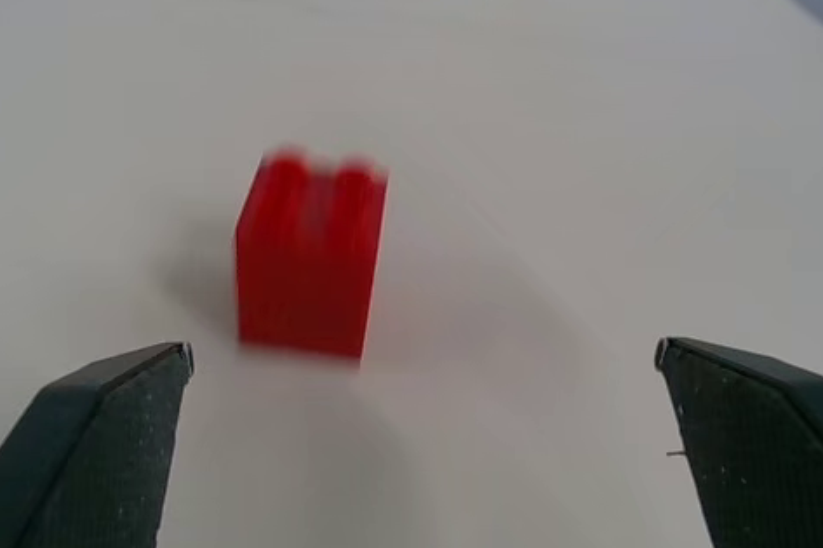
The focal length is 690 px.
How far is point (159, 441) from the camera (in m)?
0.090
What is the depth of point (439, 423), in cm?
16.0
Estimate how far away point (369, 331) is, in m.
0.181
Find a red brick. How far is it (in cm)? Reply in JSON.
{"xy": [310, 256], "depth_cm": 14.8}
